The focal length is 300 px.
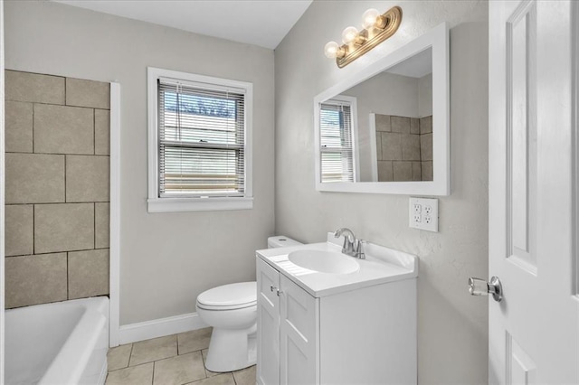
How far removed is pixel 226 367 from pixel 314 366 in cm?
107

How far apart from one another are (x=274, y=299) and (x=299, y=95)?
1489 mm

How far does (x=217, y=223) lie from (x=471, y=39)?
6.88 ft

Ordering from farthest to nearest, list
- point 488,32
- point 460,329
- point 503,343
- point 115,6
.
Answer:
1. point 115,6
2. point 460,329
3. point 488,32
4. point 503,343

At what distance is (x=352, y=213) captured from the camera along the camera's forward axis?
1.68m

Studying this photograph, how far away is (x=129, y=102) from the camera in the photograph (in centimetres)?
223

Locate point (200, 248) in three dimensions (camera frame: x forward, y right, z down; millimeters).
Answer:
(2473, -742, 463)

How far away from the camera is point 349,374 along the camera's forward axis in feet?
3.71

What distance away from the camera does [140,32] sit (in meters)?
2.27

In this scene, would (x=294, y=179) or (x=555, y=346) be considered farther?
(x=294, y=179)

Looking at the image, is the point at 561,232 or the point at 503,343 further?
the point at 503,343

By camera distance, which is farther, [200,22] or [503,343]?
[200,22]

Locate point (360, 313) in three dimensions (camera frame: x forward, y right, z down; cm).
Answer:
(116, 28, 47)

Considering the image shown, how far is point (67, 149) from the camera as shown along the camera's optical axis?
2051 mm

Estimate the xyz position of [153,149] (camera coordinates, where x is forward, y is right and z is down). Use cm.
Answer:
(229, -105, -33)

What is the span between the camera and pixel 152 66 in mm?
2301

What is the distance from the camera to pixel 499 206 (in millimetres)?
750

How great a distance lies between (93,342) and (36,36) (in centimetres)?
202

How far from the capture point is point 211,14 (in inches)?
87.0

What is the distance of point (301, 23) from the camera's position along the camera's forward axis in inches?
87.4

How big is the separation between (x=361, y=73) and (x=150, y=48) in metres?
1.72

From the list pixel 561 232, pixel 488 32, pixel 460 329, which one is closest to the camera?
pixel 561 232

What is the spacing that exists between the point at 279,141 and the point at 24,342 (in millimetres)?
2138
